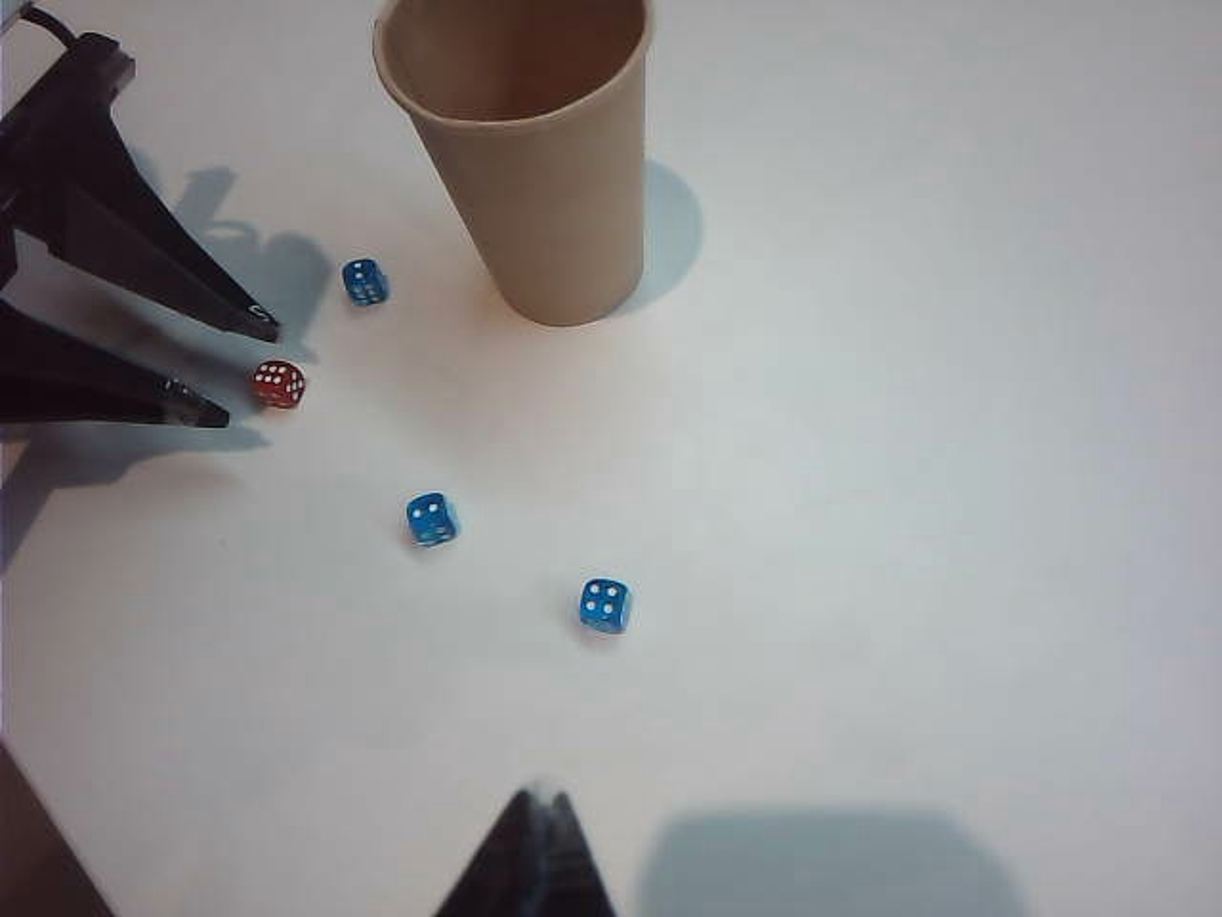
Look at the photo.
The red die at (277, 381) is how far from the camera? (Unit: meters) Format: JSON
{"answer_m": 0.283}

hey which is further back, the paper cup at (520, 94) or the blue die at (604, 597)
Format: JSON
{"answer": "paper cup"}

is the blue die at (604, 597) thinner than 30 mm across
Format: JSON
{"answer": true}

